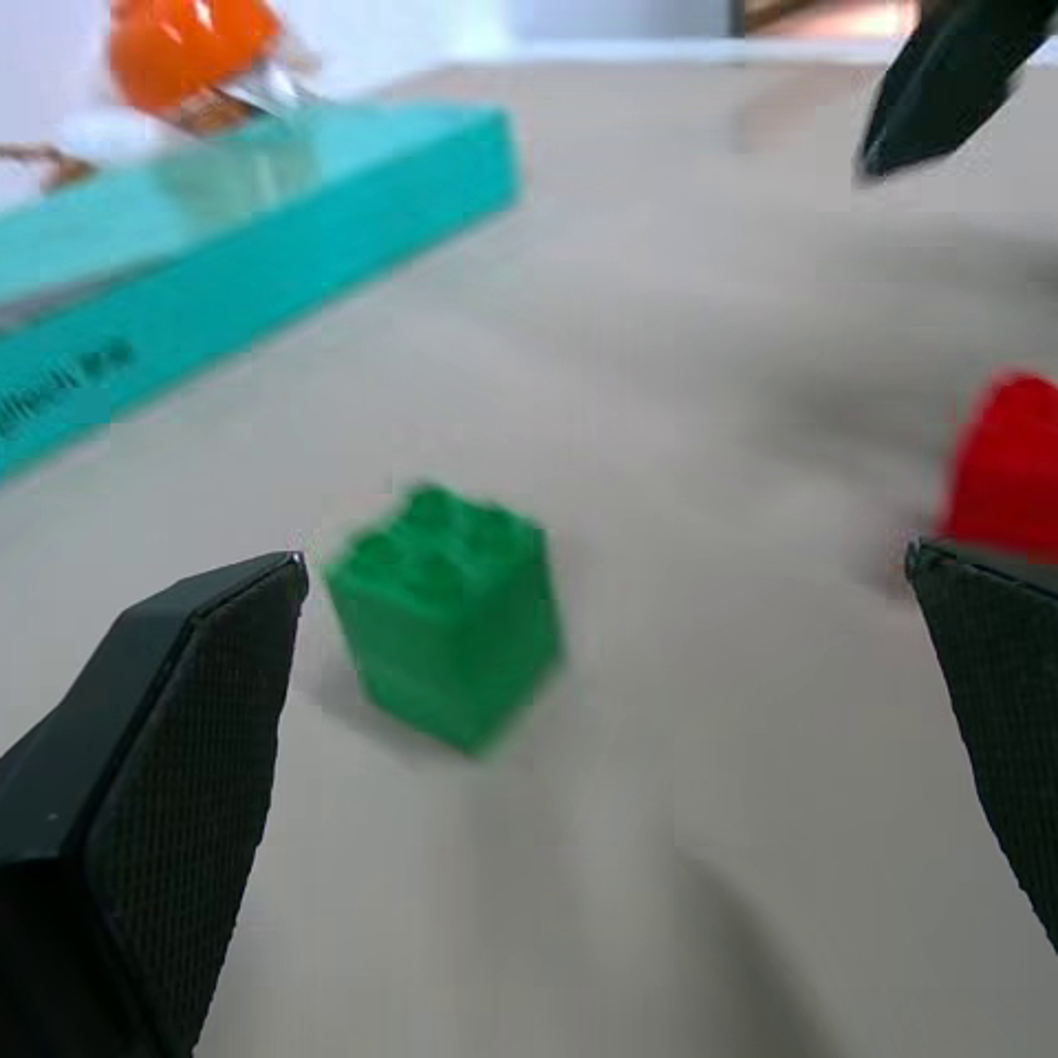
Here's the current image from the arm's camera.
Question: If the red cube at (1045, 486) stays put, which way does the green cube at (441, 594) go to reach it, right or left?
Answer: right

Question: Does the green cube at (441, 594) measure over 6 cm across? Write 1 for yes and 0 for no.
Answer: 0

